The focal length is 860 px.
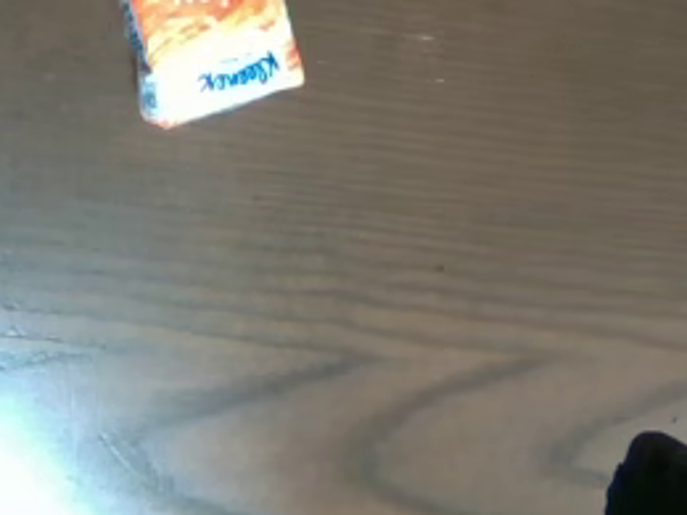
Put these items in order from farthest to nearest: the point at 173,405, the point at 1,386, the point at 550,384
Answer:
the point at 550,384
the point at 173,405
the point at 1,386

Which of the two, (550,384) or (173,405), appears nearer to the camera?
(173,405)

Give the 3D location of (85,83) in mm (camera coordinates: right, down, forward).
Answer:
(-90, -61, 287)

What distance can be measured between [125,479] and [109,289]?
0.074 m

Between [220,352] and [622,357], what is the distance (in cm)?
18.4

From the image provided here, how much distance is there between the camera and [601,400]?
1.331 feet

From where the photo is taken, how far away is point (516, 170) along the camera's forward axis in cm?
36.6

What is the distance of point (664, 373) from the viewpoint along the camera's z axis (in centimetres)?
41.7

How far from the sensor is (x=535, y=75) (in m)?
0.361

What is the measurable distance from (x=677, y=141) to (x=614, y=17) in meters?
0.063

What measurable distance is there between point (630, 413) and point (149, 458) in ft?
0.712

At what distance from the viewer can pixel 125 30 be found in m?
0.289

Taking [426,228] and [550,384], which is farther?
[550,384]

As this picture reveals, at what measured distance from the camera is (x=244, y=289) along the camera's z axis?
1.074 ft

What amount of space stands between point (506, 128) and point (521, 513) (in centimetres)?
16.8

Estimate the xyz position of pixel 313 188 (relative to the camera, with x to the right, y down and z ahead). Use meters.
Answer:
(-0.013, -0.027, 0.331)

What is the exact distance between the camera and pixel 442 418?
37.4cm

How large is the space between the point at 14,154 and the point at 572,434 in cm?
26.7

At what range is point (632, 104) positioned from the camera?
1.257ft

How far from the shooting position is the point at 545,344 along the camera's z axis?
38.8cm

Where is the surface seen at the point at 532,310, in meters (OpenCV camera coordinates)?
(0.076, 0.021, 0.382)

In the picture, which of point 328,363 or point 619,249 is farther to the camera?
point 619,249

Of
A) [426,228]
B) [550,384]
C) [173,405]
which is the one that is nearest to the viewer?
[173,405]
